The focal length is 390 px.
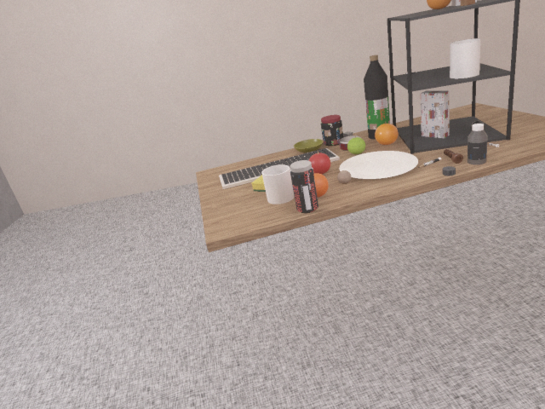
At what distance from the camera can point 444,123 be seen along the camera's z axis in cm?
138.1

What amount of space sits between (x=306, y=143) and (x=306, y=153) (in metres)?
0.137

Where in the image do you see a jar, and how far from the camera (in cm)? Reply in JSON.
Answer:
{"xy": [304, 187], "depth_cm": 104.5}

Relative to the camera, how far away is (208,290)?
2198 millimetres

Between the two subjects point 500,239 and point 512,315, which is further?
point 500,239

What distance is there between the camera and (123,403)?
159.8 cm

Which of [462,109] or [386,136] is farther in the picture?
[462,109]

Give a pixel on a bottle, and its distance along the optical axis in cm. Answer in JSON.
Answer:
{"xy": [375, 96], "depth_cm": 148.6}

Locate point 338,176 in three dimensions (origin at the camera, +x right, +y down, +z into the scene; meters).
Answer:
(0.203, -0.085, 1.204)

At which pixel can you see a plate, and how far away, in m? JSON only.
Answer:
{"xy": [379, 164], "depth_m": 1.298}

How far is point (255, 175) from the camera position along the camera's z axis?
1.394 meters

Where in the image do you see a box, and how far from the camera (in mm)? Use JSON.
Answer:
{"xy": [435, 113], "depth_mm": 1387}

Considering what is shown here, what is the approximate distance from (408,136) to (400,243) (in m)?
0.948

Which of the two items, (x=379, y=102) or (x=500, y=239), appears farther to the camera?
(x=500, y=239)

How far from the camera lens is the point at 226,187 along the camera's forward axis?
4.479 feet

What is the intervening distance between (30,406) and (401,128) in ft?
6.428

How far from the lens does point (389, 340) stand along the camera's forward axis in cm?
163.9

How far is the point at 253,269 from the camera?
2.308 m

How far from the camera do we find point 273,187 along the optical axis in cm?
115.3

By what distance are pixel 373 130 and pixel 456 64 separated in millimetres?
386

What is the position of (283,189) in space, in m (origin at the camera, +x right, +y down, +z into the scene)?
(0.034, -0.044, 1.156)
